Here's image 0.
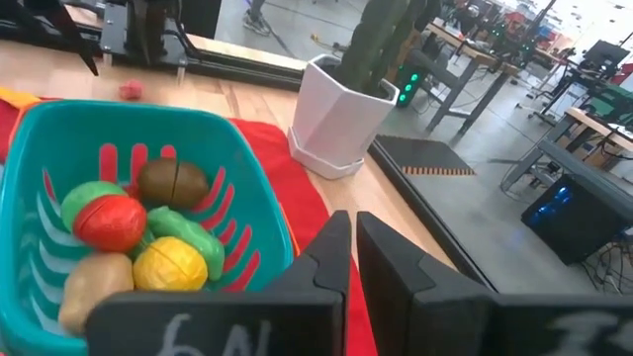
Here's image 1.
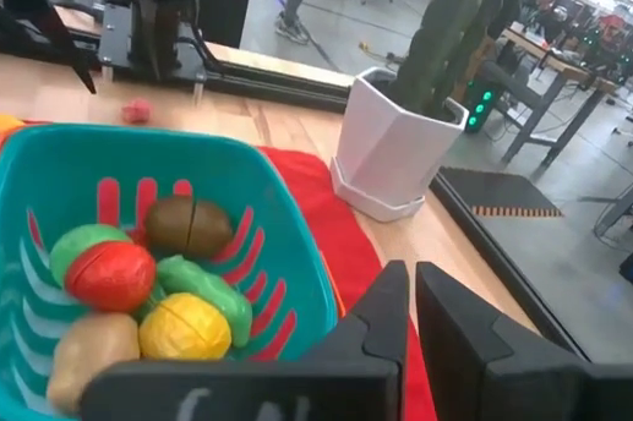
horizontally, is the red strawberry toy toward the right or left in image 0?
Left
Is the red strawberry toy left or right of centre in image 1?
Left
